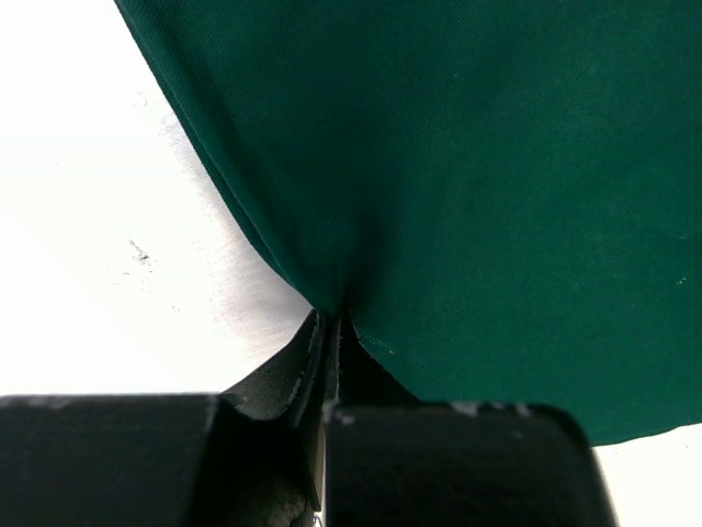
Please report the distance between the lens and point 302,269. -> Close to 134 mm.
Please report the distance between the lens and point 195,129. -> Close to 109 mm.
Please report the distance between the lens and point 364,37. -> Close to 103 mm.
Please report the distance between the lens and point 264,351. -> Close to 155 mm.
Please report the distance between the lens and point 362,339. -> Close to 153 mm.
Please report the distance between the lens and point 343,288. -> Close to 140 mm.
